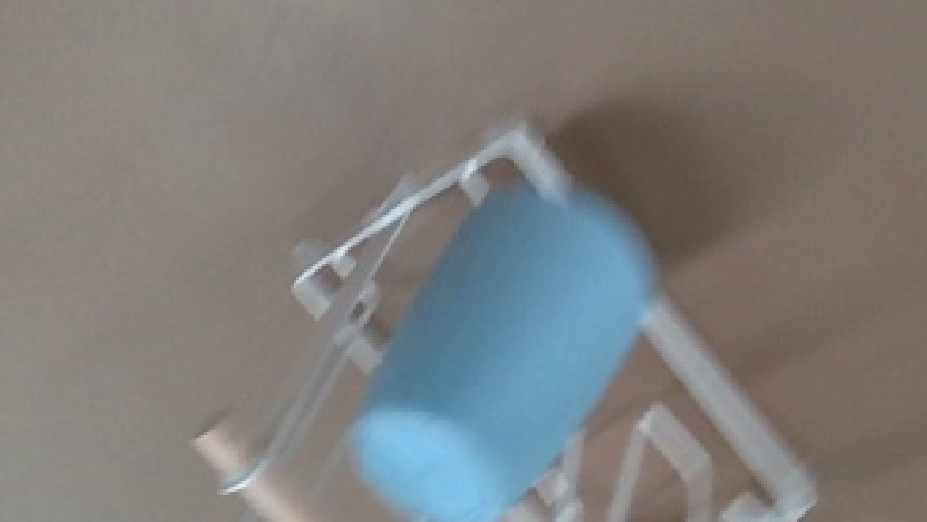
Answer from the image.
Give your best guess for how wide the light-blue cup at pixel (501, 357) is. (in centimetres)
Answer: 6.9 centimetres.
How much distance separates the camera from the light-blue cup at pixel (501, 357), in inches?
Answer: 12.7 inches.
